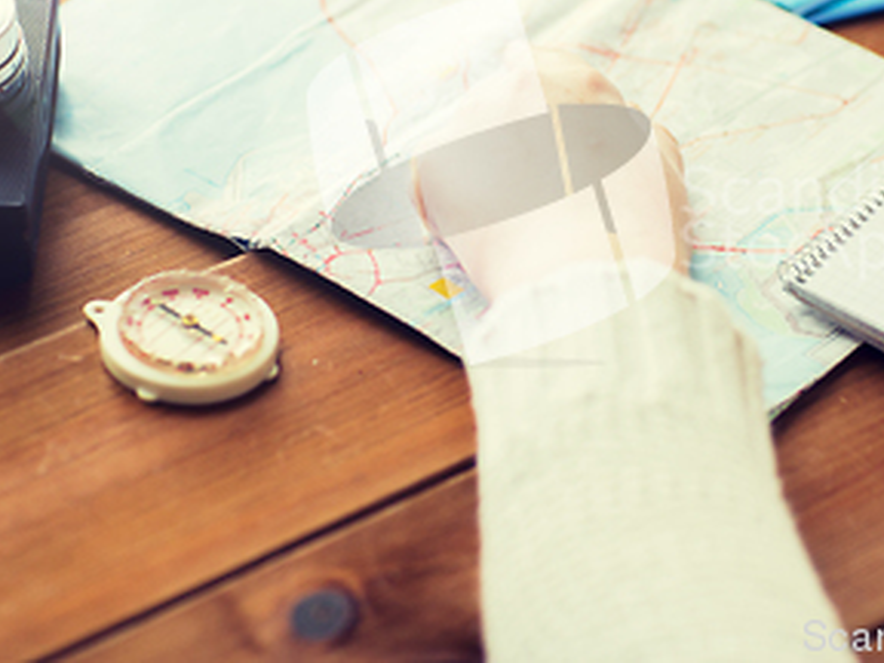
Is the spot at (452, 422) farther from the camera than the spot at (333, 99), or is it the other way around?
spot at (333, 99)

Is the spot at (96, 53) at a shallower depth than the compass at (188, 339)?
Nope

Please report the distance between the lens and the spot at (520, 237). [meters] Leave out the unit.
0.499

